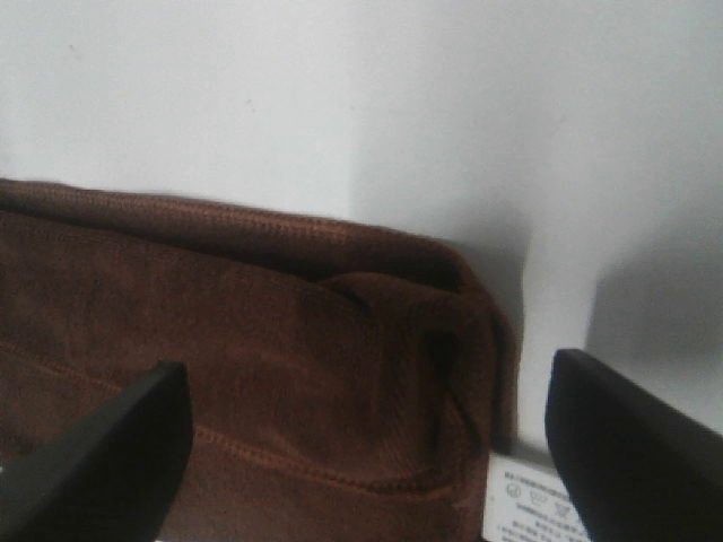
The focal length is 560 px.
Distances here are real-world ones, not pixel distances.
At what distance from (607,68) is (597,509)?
0.294 feet

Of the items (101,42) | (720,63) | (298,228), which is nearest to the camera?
(720,63)

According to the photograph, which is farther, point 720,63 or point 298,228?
point 298,228

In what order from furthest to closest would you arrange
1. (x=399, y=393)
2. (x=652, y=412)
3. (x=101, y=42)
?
1. (x=101, y=42)
2. (x=399, y=393)
3. (x=652, y=412)

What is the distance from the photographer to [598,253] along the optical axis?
0.132 metres

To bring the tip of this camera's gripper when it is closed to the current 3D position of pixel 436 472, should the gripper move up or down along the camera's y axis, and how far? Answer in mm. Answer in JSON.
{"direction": "down", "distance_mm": 29}

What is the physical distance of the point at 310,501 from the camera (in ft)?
0.607

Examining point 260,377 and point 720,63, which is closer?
point 720,63

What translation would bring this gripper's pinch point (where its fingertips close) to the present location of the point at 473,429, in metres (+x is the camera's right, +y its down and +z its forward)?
(0.029, 0.015, 0.027)

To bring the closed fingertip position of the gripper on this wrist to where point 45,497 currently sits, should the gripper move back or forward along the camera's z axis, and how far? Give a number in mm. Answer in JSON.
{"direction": "back", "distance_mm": 48}

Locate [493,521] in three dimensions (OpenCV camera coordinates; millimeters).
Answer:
(36, 75, 158)

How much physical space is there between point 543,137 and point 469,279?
39mm

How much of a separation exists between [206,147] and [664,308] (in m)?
0.139

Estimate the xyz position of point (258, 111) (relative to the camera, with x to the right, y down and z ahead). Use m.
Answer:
(-0.031, -0.042, 0.171)

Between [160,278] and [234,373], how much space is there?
0.135 feet

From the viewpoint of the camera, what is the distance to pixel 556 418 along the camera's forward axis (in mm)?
116

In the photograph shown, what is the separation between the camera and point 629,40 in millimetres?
121

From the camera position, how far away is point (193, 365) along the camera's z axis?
18.9cm

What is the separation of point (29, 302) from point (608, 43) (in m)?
0.230

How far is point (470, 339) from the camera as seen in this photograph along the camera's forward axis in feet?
0.461

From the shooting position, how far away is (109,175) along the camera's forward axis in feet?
0.679

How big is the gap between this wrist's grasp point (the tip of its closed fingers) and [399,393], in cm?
2.5

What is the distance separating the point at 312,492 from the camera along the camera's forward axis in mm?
183

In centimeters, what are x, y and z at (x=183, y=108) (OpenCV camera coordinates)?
(-5.8, -4.6, 18.5)

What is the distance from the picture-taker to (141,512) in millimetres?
97

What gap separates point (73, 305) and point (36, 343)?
0.126ft

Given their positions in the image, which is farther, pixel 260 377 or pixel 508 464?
pixel 260 377
